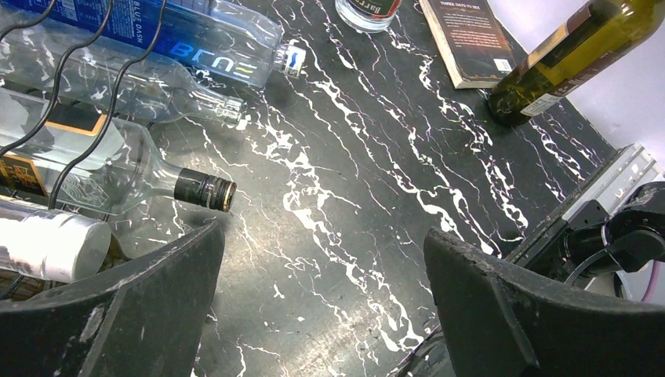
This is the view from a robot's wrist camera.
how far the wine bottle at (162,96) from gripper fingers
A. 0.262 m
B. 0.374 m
A. 0.262 m
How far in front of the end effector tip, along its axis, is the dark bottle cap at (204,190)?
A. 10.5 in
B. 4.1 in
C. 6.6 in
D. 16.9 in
B. 4.1 in
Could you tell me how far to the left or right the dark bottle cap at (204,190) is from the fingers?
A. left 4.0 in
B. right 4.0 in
A. left 4.0 in
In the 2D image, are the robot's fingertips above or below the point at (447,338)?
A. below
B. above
B. above
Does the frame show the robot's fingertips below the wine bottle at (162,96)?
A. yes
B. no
A. yes
